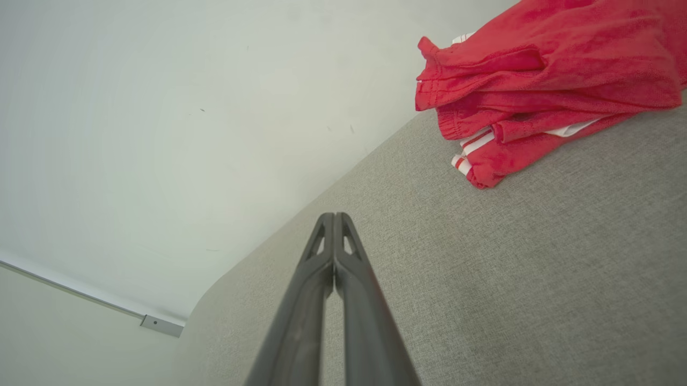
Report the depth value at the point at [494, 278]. I'd estimate 0.169 m.
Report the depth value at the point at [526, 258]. I'd estimate 0.162 m.
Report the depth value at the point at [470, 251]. I'd estimate 0.191 m.
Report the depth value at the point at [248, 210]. I'd estimate 0.669 m.
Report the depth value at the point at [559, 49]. I'd estimate 0.152 m.
